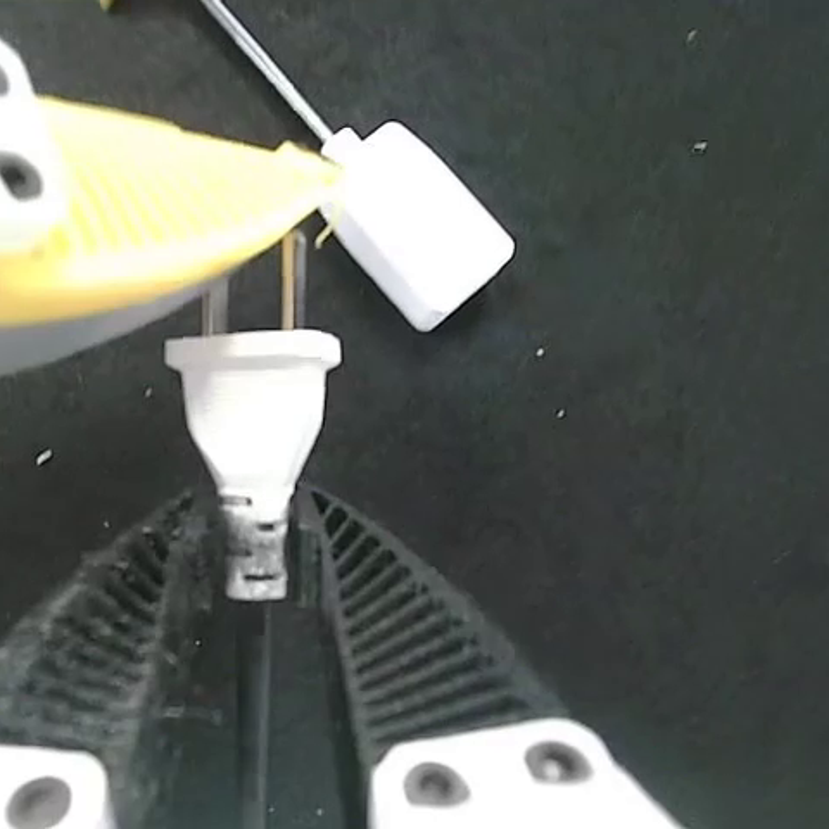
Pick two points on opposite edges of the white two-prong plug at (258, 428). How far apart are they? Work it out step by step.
True size ~ 4.3 cm
Opposite edges: (251, 333), (271, 600)
Size in pixels = sqrt((271 - 251)**2 + (600 - 333)**2) = 268 px
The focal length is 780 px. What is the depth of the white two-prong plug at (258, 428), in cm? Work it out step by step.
Depth = focal length * true size / size in pixels = 780 * 4.3 / 268 = 12.5 cm
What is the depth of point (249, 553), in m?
0.123
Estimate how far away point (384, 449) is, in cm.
21.5
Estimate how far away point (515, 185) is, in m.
0.233
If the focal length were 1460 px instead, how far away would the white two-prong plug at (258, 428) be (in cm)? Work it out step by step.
Depth = focal length * true size / size in pixels = 1460 * 4.3 / 268 = 23.4 cm
